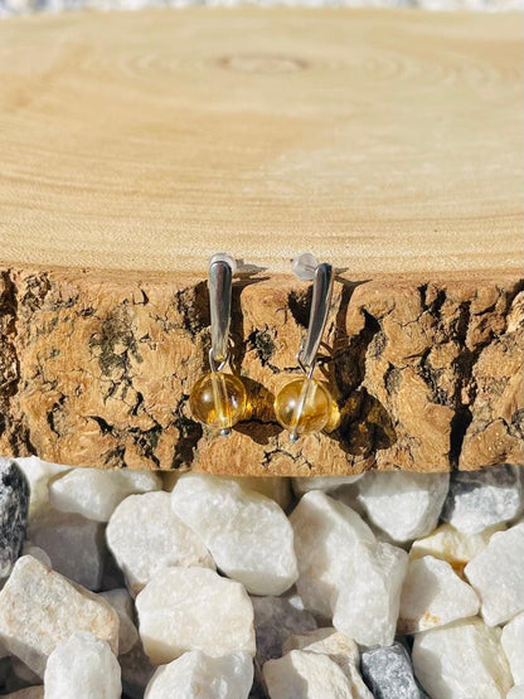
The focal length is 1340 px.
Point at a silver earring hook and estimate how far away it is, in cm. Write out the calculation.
Location: (221, 307)
Endpoints: (218, 370), (222, 253)
Size in the image = √((222 − 218)² + (370 − 253)²) = 117 px
Real size ≈ 1.9 cm
Depth = focal length × real size ÷ size in the image = 1340 × 1.9 ÷ 117 = 21.8 cm
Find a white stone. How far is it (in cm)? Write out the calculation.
Location: (239, 530)
Endpoints: (182, 476), (292, 583)
Size in the image = √((292 − 182)² + (583 − 476)²) = 153 px
Real size ≈ 3.0 cm
Depth = focal length × real size ÷ size in the image = 1340 × 3.0 ÷ 153 = 26.3 cm
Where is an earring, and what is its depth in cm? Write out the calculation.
Location: (305, 389)
Endpoints: (297, 440), (318, 263)
Size in the image = √((318 − 297)² + (440 − 263)²) = 178 px
Real size ≈ 3.0 cm
Depth = focal length × real size ÷ size in the image = 1340 × 3.0 ÷ 178 = 22.6 cm
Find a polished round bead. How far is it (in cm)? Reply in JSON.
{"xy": [218, 401], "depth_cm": 22.8}
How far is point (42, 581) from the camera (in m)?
0.25
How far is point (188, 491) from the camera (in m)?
0.26
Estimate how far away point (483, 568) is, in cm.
25.9
